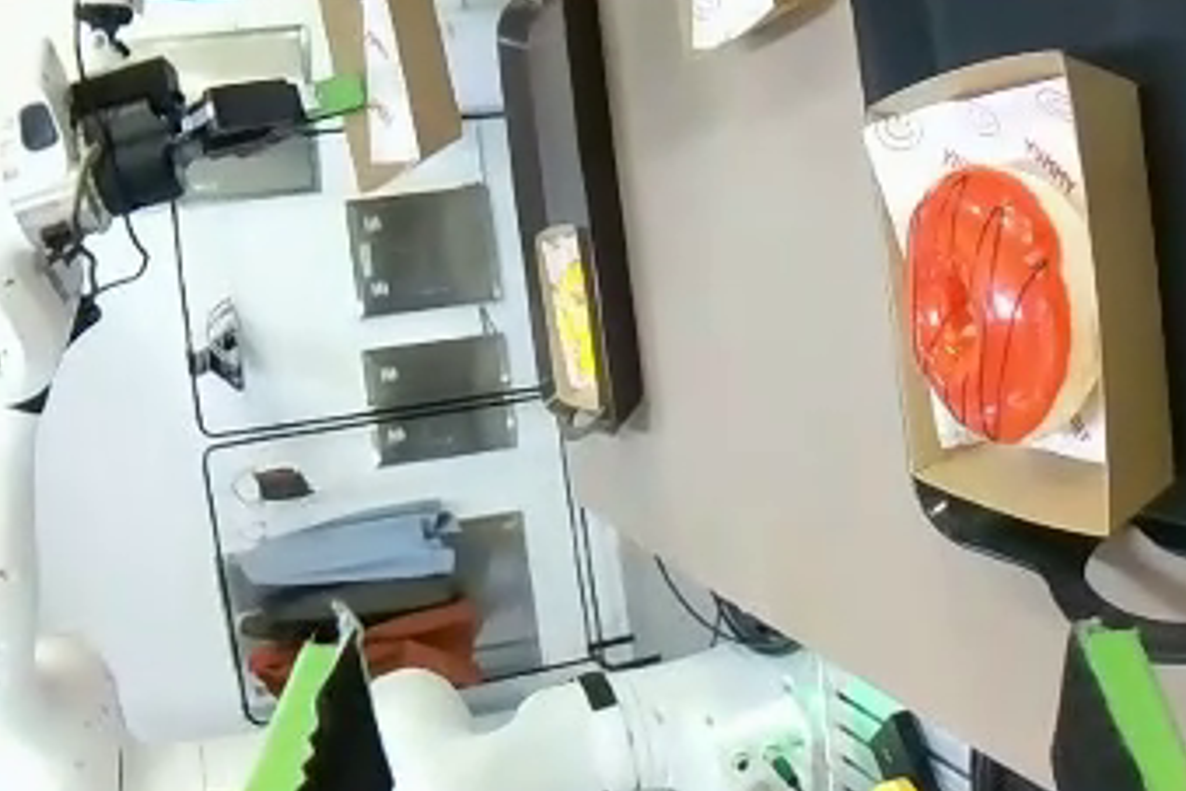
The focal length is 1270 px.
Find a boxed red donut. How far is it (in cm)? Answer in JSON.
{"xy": [1009, 162], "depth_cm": 38.6}
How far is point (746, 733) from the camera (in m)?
1.073
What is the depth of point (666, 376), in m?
0.891
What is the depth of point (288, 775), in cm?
11.3
